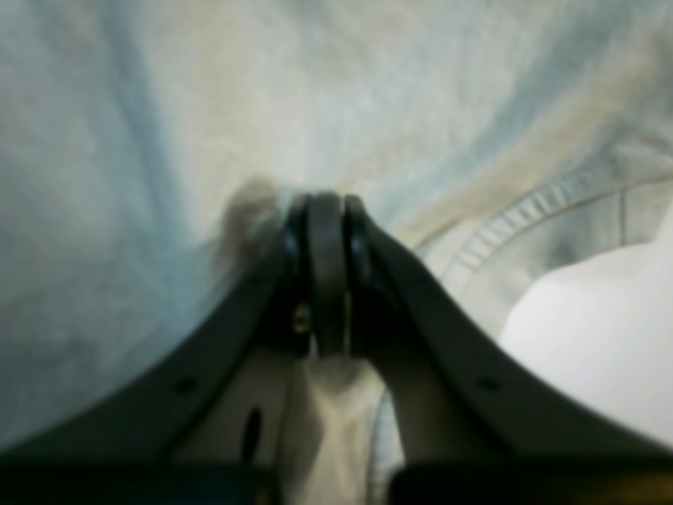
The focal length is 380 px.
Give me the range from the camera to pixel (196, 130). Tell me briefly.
The range from the camera to pixel (196, 130) is 106 mm.

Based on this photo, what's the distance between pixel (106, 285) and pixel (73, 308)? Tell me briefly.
The estimated distance from pixel (73, 308) to pixel (106, 285) is 11 mm.

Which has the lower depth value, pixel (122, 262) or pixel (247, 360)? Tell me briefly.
The nearer to the camera, of pixel (122, 262) and pixel (247, 360), is pixel (247, 360).

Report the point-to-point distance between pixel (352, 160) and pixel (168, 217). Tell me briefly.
The 3D distance between pixel (352, 160) and pixel (168, 217) comes to 55 mm.

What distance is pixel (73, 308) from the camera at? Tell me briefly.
Pixel (73, 308) has a depth from the camera of 109 mm.

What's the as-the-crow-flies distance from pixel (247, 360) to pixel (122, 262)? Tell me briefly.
Pixel (122, 262) lies at a distance from pixel (247, 360) of about 64 mm.

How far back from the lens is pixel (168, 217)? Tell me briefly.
Relative to the camera, pixel (168, 217) sits at a depth of 108 mm.

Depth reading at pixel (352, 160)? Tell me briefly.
Pixel (352, 160) lies at roughly 114 mm from the camera.

